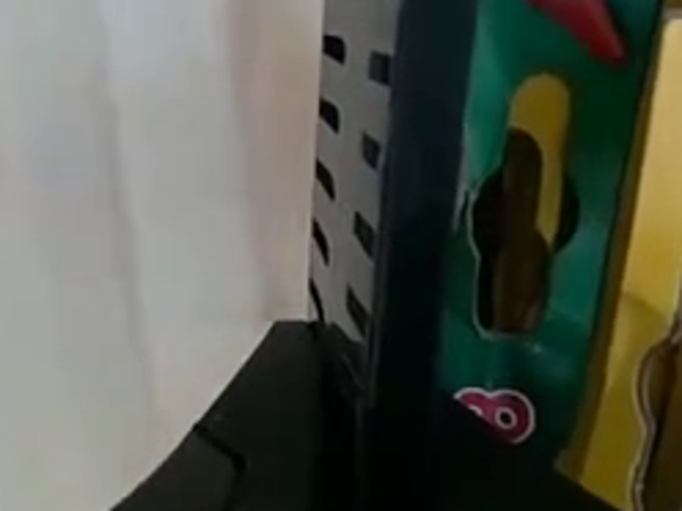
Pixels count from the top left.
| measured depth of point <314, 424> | 3.1 inches |
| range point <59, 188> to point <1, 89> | 1.6 inches |
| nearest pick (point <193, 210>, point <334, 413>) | point <334, 413> |
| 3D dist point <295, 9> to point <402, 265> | 10.2 inches |
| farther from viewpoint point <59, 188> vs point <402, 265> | point <59, 188> |
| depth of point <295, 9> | 12.3 inches |
